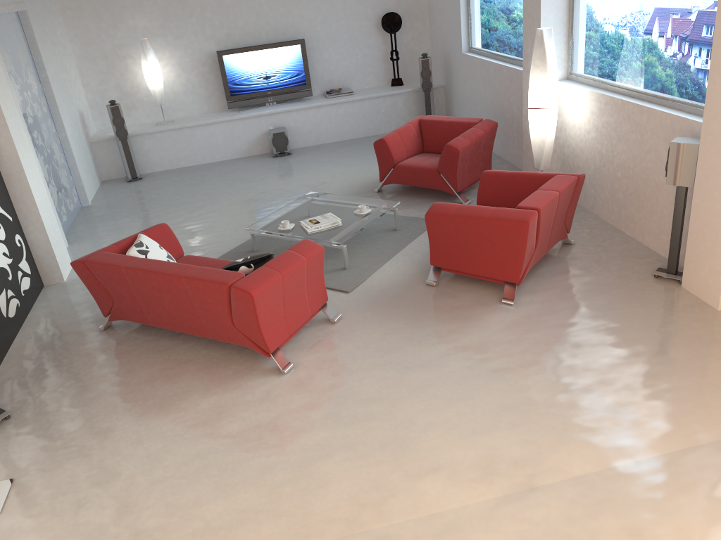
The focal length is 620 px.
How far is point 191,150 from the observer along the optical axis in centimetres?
961

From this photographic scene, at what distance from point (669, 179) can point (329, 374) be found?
2.89 m

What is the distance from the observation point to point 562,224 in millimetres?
5323

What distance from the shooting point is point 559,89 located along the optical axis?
21.3ft

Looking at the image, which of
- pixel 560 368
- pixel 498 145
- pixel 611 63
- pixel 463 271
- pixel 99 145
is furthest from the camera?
pixel 99 145

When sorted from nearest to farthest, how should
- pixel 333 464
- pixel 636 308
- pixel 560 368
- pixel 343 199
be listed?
1. pixel 333 464
2. pixel 560 368
3. pixel 636 308
4. pixel 343 199

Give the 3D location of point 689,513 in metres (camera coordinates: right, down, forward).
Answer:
(1.57, 1.17, 2.98)

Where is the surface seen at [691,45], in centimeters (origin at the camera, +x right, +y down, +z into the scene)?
(249, -169, 470)

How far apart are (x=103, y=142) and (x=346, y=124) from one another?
145 inches

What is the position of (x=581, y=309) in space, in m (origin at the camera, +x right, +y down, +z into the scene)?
(1.67, 0.30, 4.71)

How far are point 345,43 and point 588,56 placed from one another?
4.90 meters

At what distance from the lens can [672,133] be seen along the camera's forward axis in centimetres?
491

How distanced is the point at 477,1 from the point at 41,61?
564 centimetres

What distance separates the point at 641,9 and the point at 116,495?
5.32 m

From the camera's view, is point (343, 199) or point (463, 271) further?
point (343, 199)

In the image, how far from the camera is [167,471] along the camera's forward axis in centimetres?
365

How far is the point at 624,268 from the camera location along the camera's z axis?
5.20m

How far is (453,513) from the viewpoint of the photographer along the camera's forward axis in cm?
314

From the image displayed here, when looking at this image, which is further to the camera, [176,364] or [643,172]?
[643,172]

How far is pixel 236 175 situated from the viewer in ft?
29.4

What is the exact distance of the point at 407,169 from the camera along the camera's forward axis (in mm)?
7139

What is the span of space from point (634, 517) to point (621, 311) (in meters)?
1.95

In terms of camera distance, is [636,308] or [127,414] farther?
[636,308]
